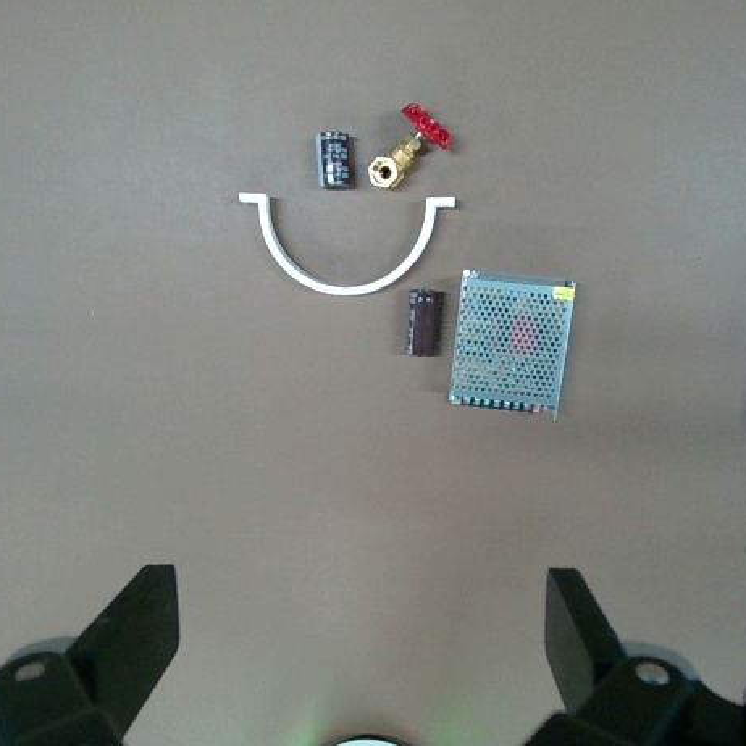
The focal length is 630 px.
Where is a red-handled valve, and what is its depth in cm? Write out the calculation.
Position in the image: (386, 171)
Opposite edges: (373, 185), (433, 119)
Apparent size = sqrt((433 - 373)**2 + (185 - 119)**2) = 89 px
True size ~ 7.5 cm
Depth = focal length * true size / apparent size = 630 * 7.5 / 89 = 53.1 cm
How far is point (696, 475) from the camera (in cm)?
62.3
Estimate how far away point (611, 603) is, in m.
0.655
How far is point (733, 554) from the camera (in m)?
0.637
